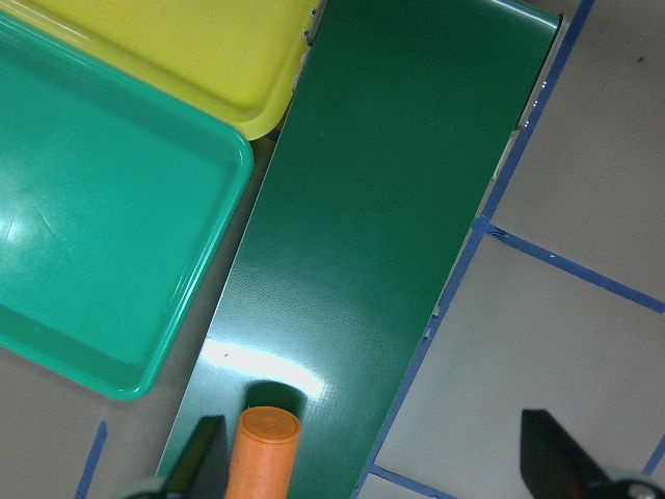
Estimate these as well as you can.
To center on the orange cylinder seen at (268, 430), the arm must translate left.
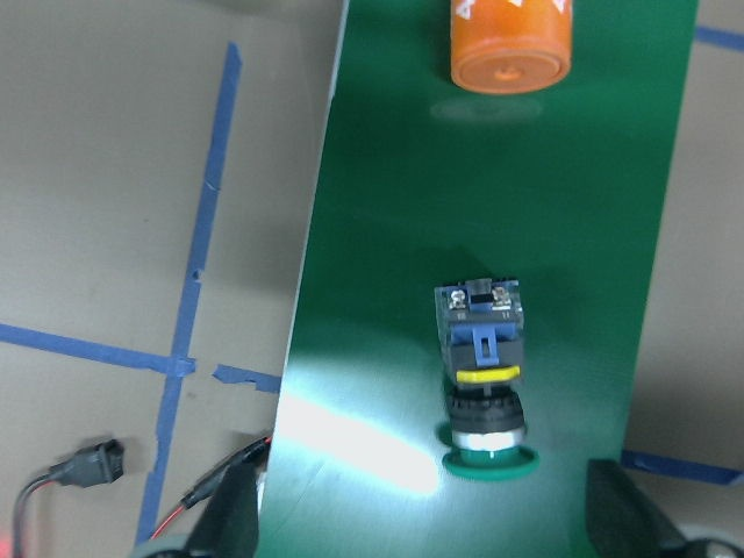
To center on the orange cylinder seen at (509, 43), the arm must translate right.
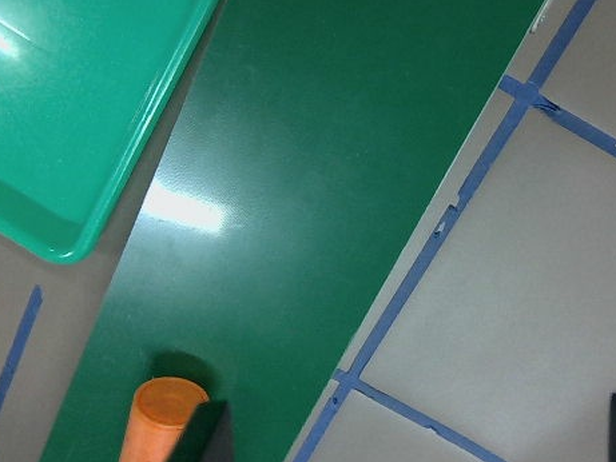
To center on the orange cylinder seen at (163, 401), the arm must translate left.
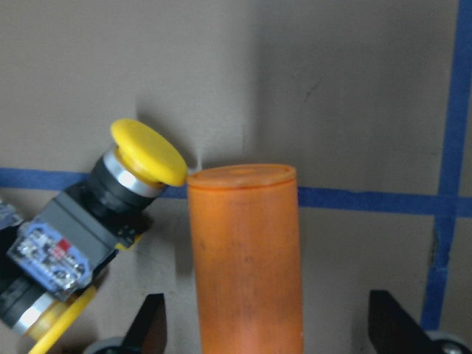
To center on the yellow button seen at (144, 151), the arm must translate left.
